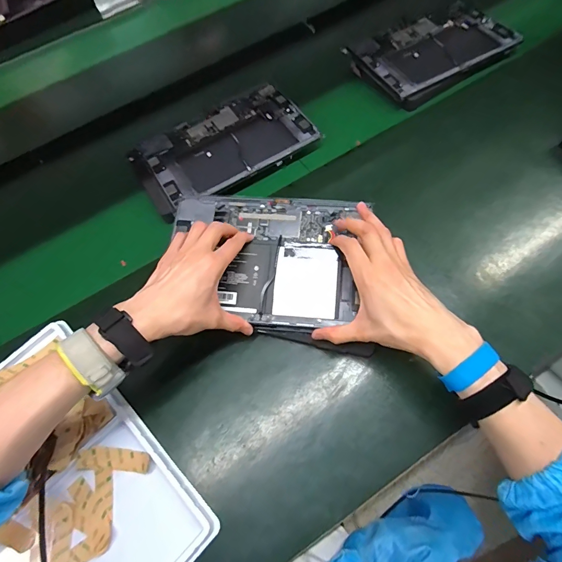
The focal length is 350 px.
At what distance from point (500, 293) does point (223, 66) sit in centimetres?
62.6

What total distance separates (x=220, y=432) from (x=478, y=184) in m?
0.472

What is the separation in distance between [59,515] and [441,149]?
65.2 cm

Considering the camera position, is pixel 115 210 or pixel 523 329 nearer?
pixel 523 329

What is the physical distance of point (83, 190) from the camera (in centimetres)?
72.2

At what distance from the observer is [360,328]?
378 mm

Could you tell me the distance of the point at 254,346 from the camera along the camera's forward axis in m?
0.441

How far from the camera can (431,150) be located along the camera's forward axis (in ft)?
1.663

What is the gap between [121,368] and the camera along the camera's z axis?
0.319 meters

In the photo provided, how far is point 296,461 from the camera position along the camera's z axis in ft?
1.296

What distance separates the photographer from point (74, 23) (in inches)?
31.80

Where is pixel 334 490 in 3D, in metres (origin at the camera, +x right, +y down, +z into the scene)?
(0.057, 0.223, 0.376)

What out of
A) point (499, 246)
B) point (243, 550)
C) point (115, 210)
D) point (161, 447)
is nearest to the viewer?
point (243, 550)

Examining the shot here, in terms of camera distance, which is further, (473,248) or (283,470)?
(473,248)

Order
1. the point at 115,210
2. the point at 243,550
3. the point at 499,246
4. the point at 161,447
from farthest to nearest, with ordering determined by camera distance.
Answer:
the point at 115,210 > the point at 499,246 > the point at 161,447 > the point at 243,550

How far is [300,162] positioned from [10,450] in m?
0.494

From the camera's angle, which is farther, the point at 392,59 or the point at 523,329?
the point at 392,59

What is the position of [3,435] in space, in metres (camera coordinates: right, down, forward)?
(-0.205, 0.114, 0.260)

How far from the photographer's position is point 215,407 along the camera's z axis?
1.375 feet

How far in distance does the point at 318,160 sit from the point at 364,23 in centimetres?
39.7

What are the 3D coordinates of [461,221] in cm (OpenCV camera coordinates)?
(24.8, -8.2, 48.3)

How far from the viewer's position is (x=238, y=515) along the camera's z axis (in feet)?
1.225

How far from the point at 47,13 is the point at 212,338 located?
0.857m
